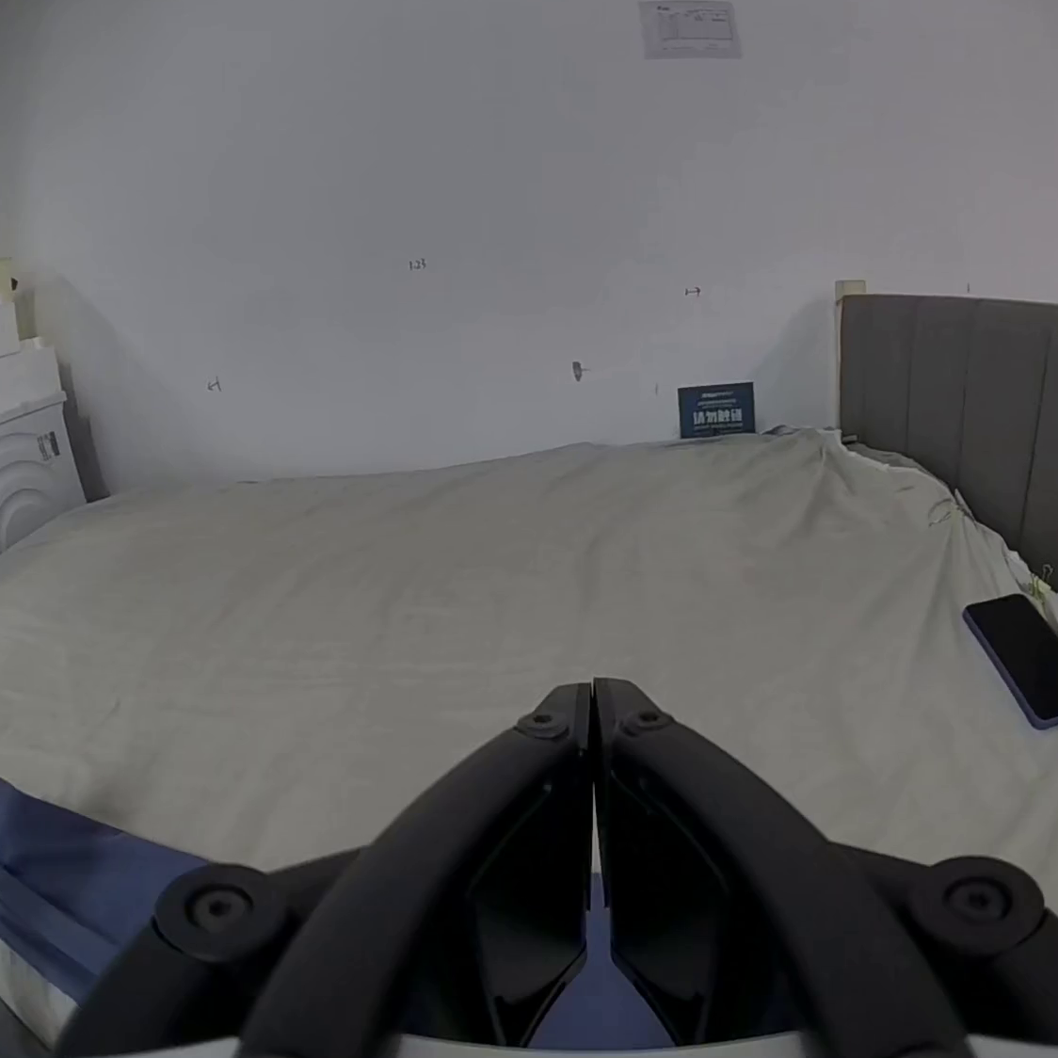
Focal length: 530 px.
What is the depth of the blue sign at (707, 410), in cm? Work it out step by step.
Physical size ≈ 17.3 cm
Edge pixels: (680, 413), (753, 407)
Apparent size = √((753 − 680)² + (413 − 407)²) = 73 px
Depth = focal length × physical size / apparent size = 530 × 17.3 / 73 = 125.6 cm
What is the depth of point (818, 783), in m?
0.313
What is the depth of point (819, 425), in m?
1.210
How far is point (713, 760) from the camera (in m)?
0.072
